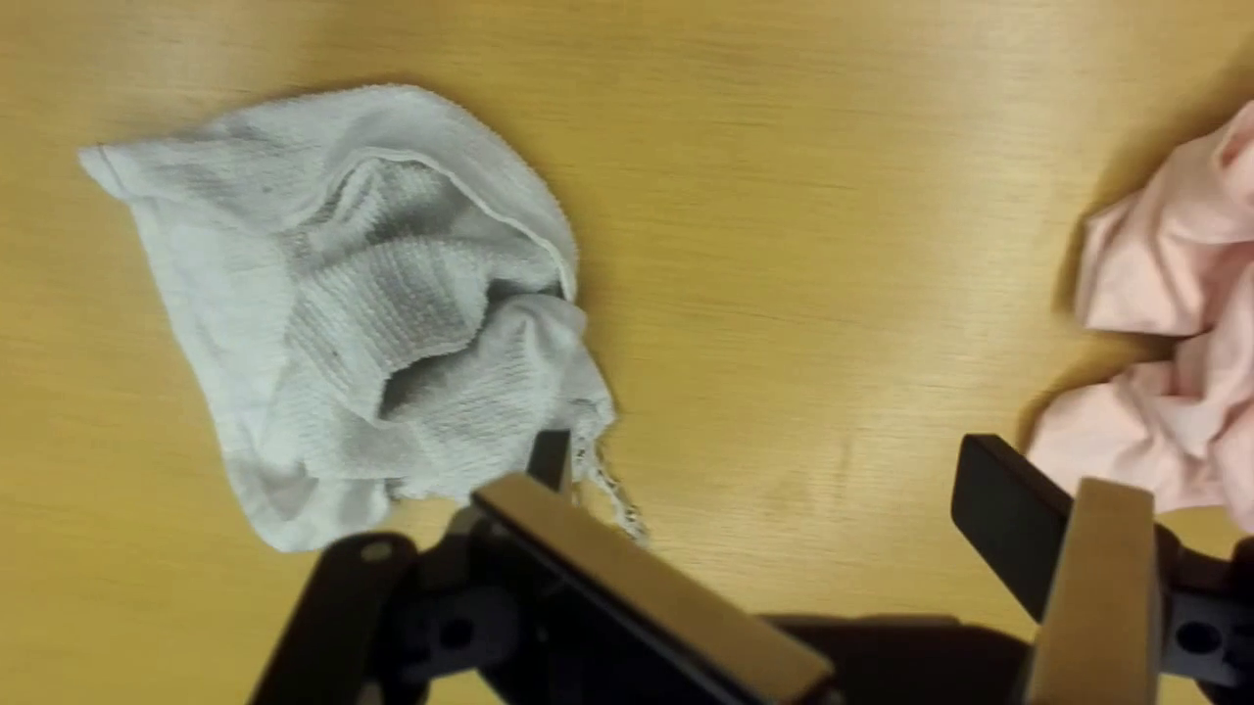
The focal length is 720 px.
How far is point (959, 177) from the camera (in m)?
0.371
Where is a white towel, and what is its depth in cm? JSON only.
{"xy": [355, 231], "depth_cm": 41.4}
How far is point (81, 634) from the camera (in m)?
0.557
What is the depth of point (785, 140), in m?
0.375
